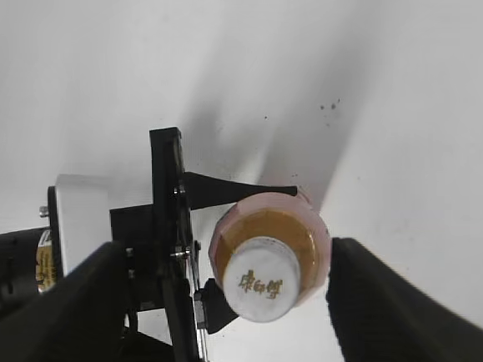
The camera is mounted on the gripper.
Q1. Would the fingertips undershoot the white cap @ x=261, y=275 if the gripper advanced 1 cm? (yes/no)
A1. Yes

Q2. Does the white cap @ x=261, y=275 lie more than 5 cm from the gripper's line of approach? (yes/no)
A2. No

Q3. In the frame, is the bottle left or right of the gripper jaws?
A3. right

